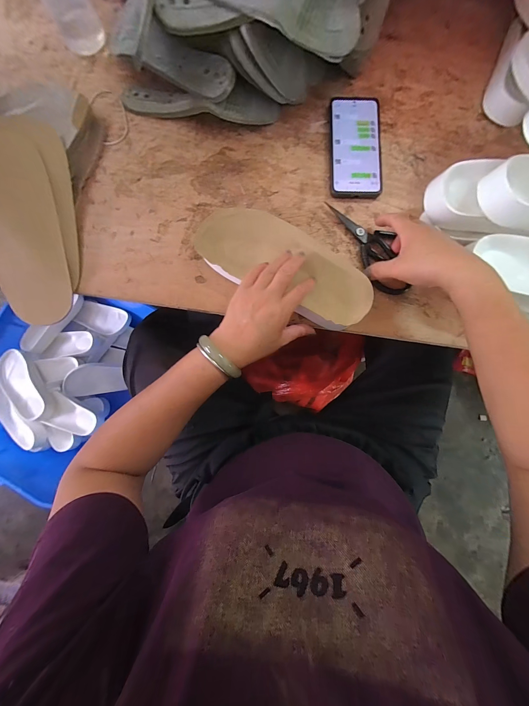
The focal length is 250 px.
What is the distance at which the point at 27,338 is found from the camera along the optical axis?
0.791m

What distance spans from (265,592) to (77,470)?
24.4 cm

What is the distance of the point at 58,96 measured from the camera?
1.221ft

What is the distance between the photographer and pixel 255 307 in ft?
1.003

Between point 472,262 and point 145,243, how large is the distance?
1.372 ft

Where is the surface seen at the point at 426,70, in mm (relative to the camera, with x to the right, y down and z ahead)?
(270, -469, 424)

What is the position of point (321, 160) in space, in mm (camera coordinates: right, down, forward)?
(89, -301, 400)

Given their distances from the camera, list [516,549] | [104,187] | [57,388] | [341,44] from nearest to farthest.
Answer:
[516,549] < [341,44] < [104,187] < [57,388]

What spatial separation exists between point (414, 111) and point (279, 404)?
0.844m

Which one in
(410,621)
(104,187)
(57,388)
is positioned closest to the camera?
(410,621)

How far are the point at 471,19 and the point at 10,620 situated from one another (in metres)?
0.962

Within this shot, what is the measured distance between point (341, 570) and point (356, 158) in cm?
51.0

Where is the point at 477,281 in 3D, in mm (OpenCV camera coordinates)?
(219, -74, 262)

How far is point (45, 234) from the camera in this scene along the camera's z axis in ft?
1.165

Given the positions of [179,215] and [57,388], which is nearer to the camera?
[179,215]

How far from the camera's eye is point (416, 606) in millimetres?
166

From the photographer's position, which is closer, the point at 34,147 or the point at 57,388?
the point at 34,147

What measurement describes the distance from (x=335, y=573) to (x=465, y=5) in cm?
85.7

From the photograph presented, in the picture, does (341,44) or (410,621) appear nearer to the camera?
(410,621)

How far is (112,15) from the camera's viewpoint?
0.432 m

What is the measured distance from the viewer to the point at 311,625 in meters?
0.168

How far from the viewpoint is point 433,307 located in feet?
1.234

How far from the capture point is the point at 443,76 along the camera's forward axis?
16.66 inches
